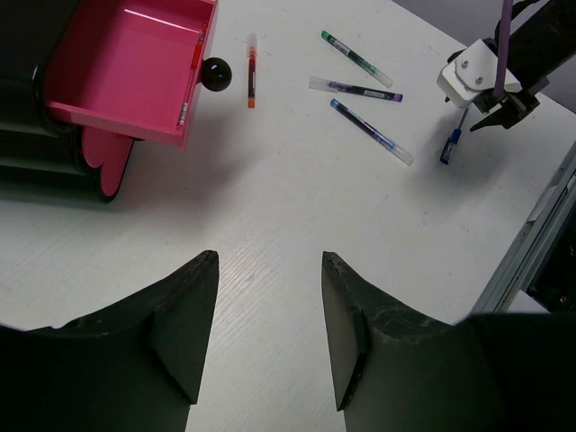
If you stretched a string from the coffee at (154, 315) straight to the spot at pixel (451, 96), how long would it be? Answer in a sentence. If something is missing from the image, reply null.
null
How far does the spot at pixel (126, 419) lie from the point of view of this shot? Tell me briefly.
Maybe 2.8 inches.
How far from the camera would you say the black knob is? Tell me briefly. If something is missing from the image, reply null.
12.7 inches from the camera.
